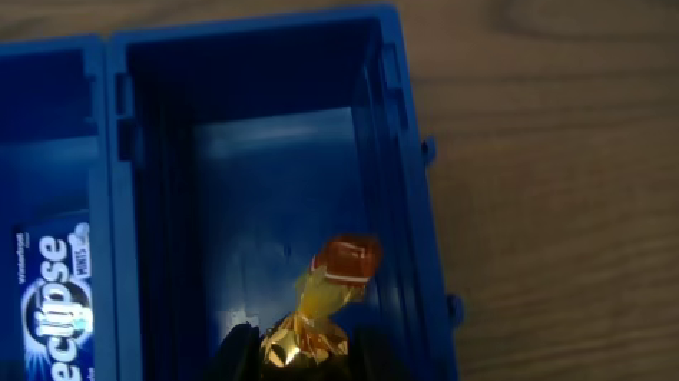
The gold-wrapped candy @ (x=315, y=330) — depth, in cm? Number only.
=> 9.1
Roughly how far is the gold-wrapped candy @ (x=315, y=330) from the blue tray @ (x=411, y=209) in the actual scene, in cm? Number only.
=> 6.6
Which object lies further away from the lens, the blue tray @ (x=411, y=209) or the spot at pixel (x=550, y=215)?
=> spot at pixel (x=550, y=215)
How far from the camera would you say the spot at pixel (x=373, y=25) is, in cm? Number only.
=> 16.5
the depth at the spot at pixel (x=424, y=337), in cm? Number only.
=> 14.2
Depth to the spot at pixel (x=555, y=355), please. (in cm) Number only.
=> 22.6
